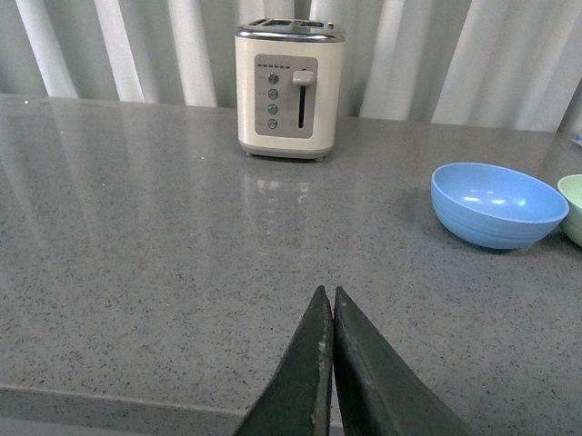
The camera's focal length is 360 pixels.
Check whether the blue bowl at column 499, row 204 lies at a greater depth than the green bowl at column 573, row 207. Return a boolean. true
State how much farther from the camera the point at column 559, row 192 is than the point at column 510, row 419. [centimeters] A rough figure will do. 16cm
I'd like the distance from the camera to the point at column 334, row 40. [centimeters] A rough figure will do. 47cm
Which object, the point at column 120, row 349 or the point at column 409, row 117, has more distance to the camera? the point at column 409, row 117
Depth reading at the point at column 269, row 360? [centimeters] A rough figure will do. 26cm
Next, the distance between the blue bowl at column 499, row 204 and the point at column 559, row 192. [centimeters] A rough figure will do. 6cm
